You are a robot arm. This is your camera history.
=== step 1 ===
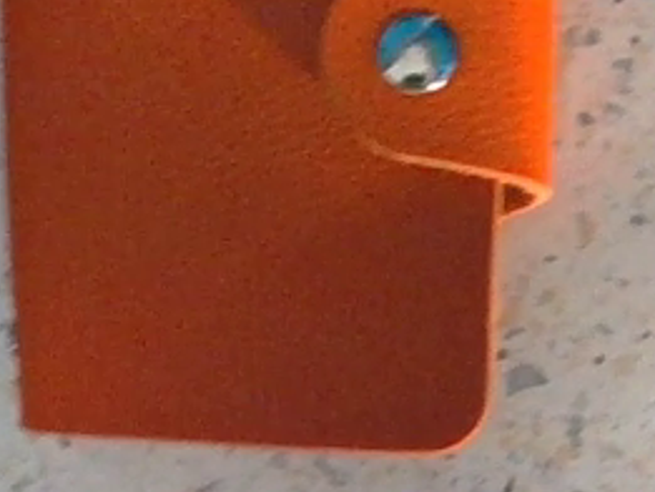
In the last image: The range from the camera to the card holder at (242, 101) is 13.1 centimeters.
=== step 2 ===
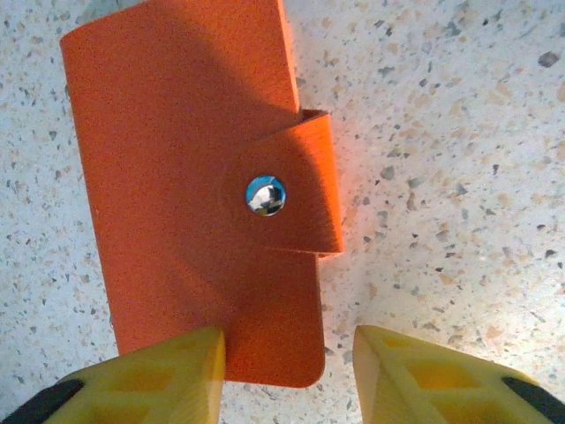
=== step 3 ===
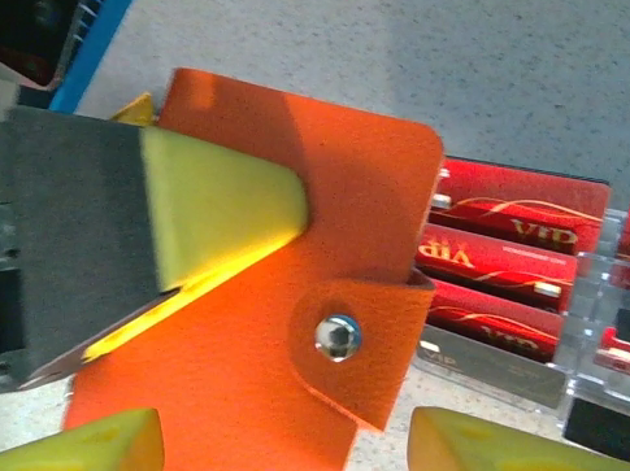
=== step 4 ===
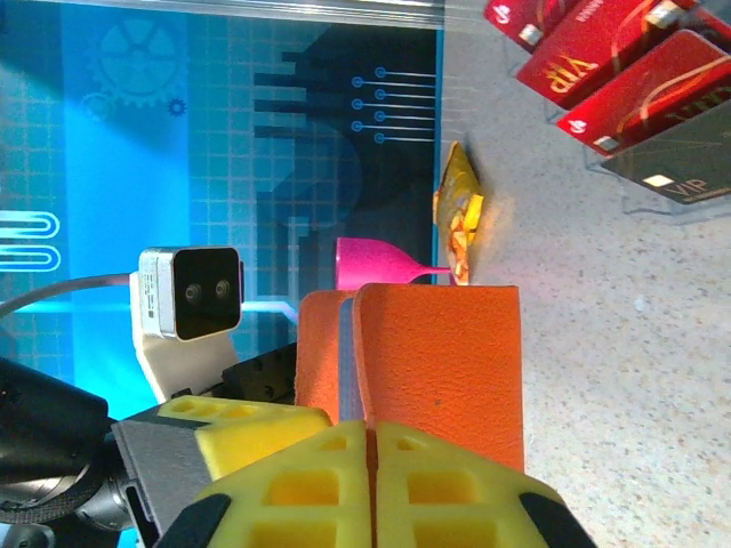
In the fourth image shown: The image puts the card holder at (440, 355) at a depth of 12.2 centimeters.
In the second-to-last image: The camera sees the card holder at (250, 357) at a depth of 12.0 centimeters.
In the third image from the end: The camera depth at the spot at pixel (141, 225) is 10.2 centimeters.
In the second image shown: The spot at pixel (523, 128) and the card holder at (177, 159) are 8.7 centimeters apart.
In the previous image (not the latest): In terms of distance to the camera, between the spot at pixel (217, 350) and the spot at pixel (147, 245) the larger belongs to the spot at pixel (217, 350).
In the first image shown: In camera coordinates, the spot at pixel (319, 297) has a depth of 12.8 centimeters.
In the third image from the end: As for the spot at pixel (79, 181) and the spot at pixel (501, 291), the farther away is the spot at pixel (79, 181).
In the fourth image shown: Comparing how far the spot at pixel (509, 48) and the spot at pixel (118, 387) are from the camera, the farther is the spot at pixel (118, 387).
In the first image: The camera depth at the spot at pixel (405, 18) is 12.5 centimeters.
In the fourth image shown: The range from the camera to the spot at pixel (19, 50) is 68.9 centimeters.
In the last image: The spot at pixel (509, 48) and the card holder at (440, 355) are 44.3 centimeters apart.
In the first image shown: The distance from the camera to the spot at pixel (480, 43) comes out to 12.4 centimeters.
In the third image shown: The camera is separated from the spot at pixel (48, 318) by 10.1 centimeters.
